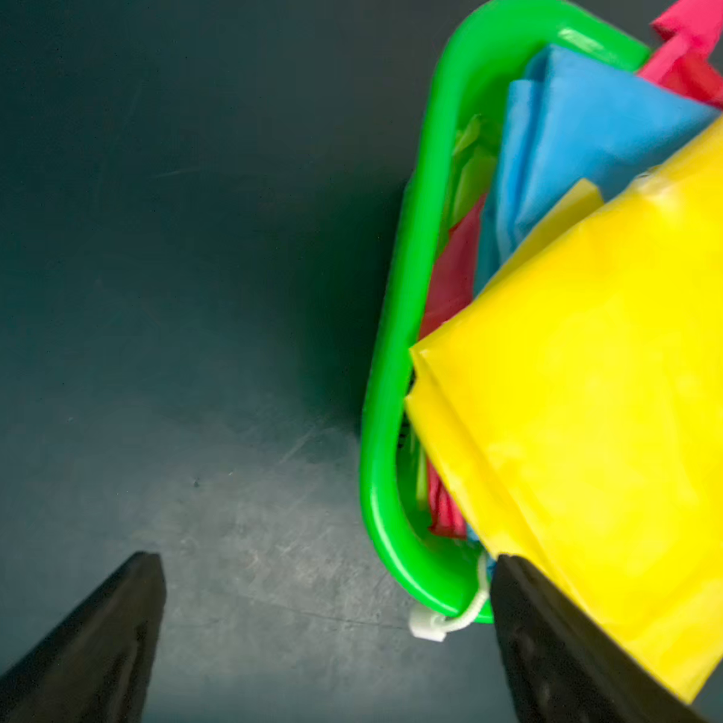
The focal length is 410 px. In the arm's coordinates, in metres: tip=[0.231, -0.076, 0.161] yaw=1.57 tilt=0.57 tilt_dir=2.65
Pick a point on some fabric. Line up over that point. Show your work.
Fabric: pixel (641, 402)
Spot straight below the gripper: (255, 451)
Offset right in the image ≈ 0.136 m
Offset up in the image ≈ 0.033 m
Image right, in the arm's axes = (cos(yaw), sin(yaw)) = (cos(1.57), sin(1.57)) = (0.001, 1.000)
Image up, in the arm's axes = (-sin(yaw), cos(yaw)) = (-1.000, 0.001)
Move = offset right × image right + offset up × image up = 0.136 × (0.001, 1.000) + 0.033 × (-1.000, 0.001) = (-0.033, 0.136) m
Target = tip + move = (0.231, -0.076) + (-0.033, 0.136) = (0.198, 0.060) m
Distance to move = √((-0.033)² + 0.136²) = 0.140 m
Lined up already (within 0.02 m)? 0.140 ≥ 0.02, so no
